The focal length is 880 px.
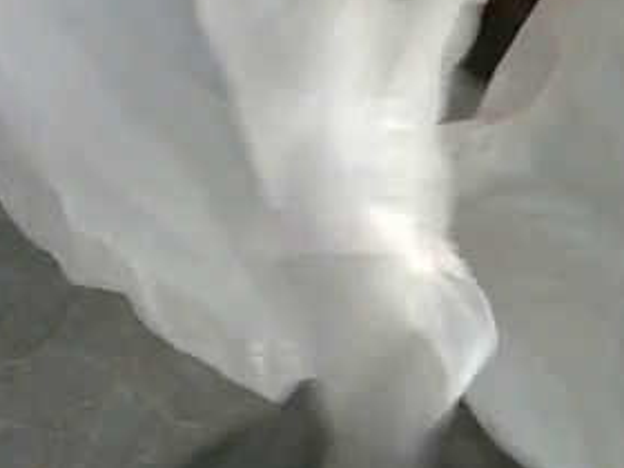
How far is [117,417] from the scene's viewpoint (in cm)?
32.6

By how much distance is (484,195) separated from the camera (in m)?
0.345

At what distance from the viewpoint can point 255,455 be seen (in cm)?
10.8

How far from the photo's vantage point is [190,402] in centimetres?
33.7
